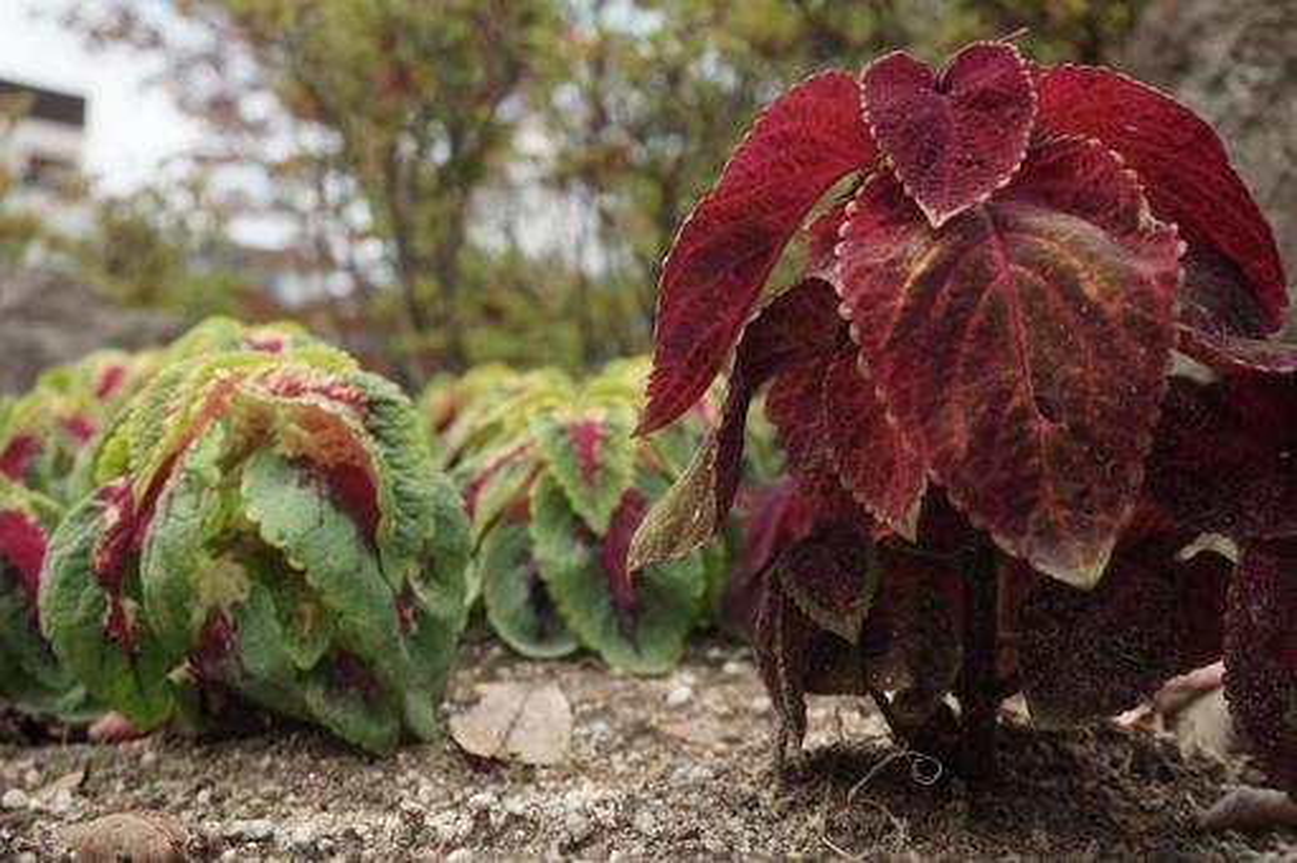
Say how far the plant cluster at pixel column 569, row 513 is from the green leaf at pixel column 87, row 625. Reply in plain English.
From the plant cluster at pixel column 569, row 513 to the green leaf at pixel column 87, row 625 it is 0.273 meters.
What gripper opening do I need for the plant stem at pixel column 978, row 668? Reply in plain English.
The breadth of the plant stem at pixel column 978, row 668 is about 0.010 meters.
What does the red leaf at pixel column 1021, row 349 measure across? Reply in plain English.
To grasp the red leaf at pixel column 1021, row 349, the gripper must open about 0.113 meters.
